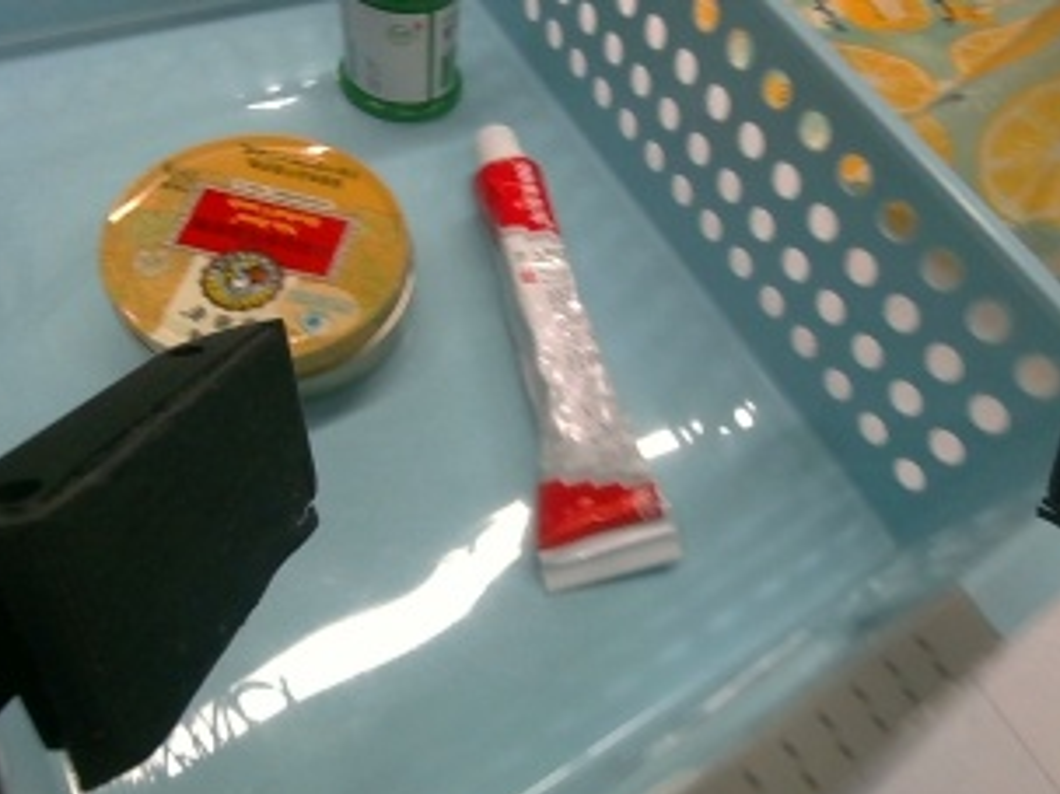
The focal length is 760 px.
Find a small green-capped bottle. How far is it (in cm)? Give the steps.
Location: (400, 54)
Edge pixels: (341, 61), (456, 61)
Size in pixels = 456 - 341 = 115 px
True size ~ 3.5 cm
Depth = focal length * true size / size in pixels = 760 * 3.5 / 115 = 23.1 cm
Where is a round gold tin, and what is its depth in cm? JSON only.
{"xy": [253, 257], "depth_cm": 18.1}
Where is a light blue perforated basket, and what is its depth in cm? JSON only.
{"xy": [869, 229], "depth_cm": 17.4}
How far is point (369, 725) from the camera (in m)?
0.161
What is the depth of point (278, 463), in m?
0.078
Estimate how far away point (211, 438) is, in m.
0.069
